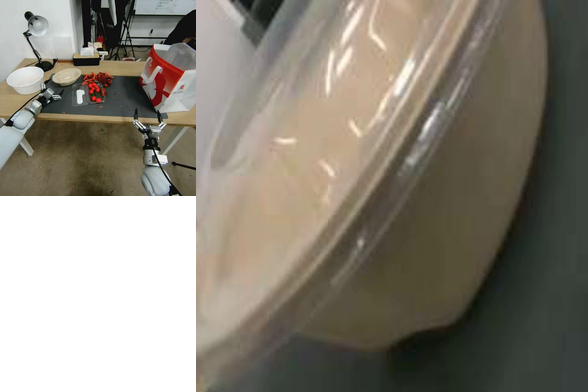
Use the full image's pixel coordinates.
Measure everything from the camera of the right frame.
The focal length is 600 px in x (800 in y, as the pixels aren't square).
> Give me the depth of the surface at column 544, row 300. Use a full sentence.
The camera is separated from the surface at column 544, row 300 by 18.1 centimetres.
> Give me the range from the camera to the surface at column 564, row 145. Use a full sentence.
From the viewpoint of this photo, the surface at column 564, row 145 is 20.8 centimetres away.
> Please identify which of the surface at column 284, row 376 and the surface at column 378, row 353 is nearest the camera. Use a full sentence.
Looking at the surface at column 284, row 376 and the surface at column 378, row 353, the camera sits closer to the surface at column 378, row 353.
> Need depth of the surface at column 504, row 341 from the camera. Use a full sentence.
From where the picture was taken, the surface at column 504, row 341 is about 18.6 centimetres away.
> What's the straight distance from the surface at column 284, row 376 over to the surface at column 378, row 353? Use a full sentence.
Measured in 3D, the distance from the surface at column 284, row 376 to the surface at column 378, row 353 is 7.0 centimetres.
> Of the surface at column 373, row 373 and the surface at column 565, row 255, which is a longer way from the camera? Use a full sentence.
For the surface at column 373, row 373 versus the surface at column 565, row 255, the deeper object is the surface at column 373, row 373.
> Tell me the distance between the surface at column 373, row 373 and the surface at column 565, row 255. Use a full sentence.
The 3D distance between the surface at column 373, row 373 and the surface at column 565, row 255 comes to 8.3 centimetres.
